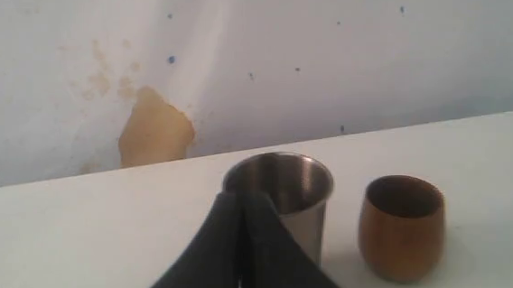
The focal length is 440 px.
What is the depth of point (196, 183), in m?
0.621
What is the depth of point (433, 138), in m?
0.674
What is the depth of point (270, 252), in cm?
8.5
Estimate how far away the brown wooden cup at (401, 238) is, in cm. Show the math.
Actual span ≈ 9.8 cm
Edge pixels: (401, 175), (401, 283)
Span in the image = 283 − 175 = 108 px
Depth = focal length × actual span / span in the image = 440 × 9.8 / 108 = 39.9 cm
